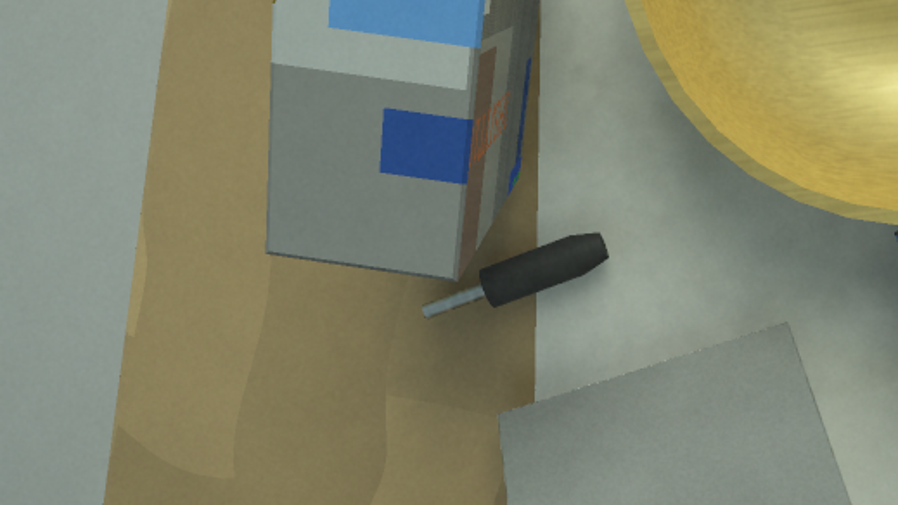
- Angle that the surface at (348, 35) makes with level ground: 0 degrees
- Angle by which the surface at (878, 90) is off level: 31 degrees
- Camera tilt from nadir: 18 degrees
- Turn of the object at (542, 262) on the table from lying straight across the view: 24 degrees
